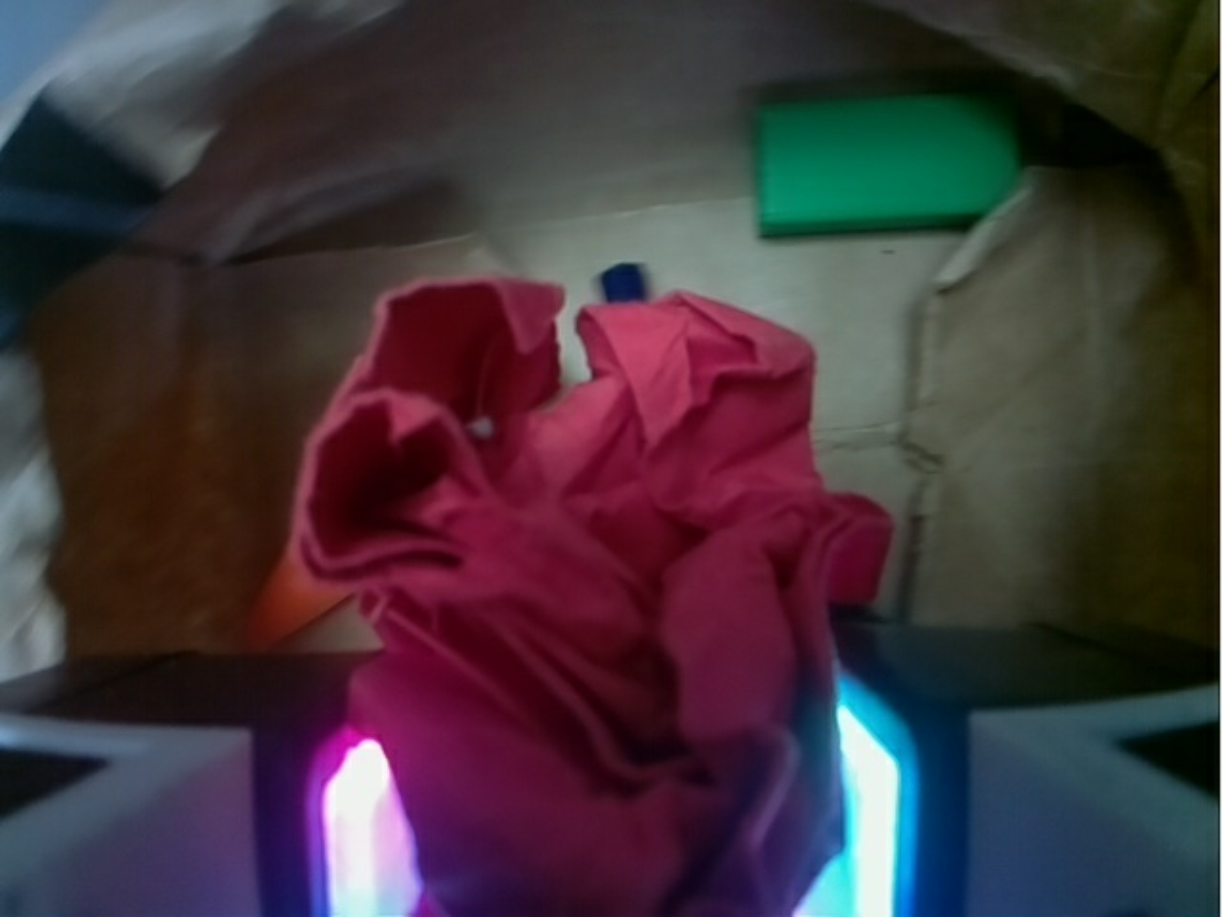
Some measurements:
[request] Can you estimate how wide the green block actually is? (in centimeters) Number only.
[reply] 3.0
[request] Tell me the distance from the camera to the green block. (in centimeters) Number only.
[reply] 14.2
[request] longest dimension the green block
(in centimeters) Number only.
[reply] 6.2
